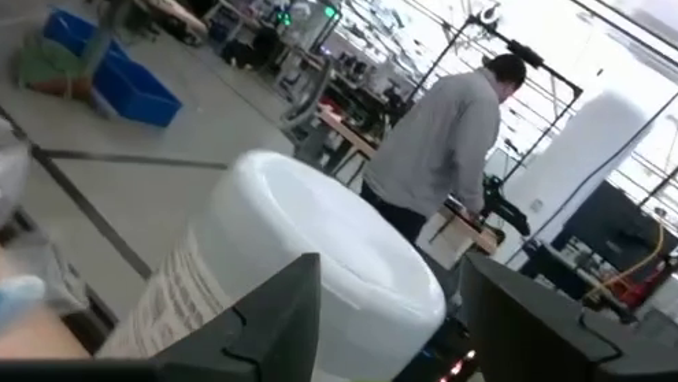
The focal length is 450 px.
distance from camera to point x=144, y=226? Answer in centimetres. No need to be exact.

~198 cm

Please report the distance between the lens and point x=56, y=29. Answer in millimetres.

~2705 mm

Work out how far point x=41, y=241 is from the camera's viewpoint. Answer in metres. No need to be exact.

~0.35 m

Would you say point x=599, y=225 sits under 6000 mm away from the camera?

yes

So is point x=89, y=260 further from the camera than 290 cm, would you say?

no

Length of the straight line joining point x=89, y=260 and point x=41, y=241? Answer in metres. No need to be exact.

~1.45 m

